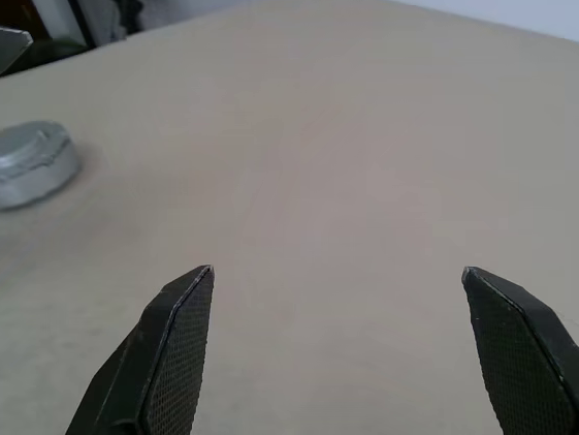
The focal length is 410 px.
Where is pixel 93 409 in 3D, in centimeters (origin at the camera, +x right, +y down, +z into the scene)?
(-3.0, 3.0, 6.3)

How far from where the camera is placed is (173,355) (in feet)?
0.245

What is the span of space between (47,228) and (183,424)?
29.8 centimetres

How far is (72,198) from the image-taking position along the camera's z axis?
1.142 ft

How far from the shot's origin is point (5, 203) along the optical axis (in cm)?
33.9

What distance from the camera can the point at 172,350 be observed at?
74mm

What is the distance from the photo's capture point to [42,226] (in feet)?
1.062

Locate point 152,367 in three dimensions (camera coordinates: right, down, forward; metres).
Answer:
(-0.023, 0.025, 0.068)

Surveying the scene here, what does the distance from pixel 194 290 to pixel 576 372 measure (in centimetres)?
7.3

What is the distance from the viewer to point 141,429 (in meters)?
0.062

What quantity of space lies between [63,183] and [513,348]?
387mm

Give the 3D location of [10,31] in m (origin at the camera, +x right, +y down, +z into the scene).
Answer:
(-0.122, -0.082, 0.178)

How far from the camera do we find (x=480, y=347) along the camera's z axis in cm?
9.4

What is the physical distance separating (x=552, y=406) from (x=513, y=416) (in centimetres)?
1.4

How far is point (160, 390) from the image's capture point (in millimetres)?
68

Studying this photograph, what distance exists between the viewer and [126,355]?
0.232 feet
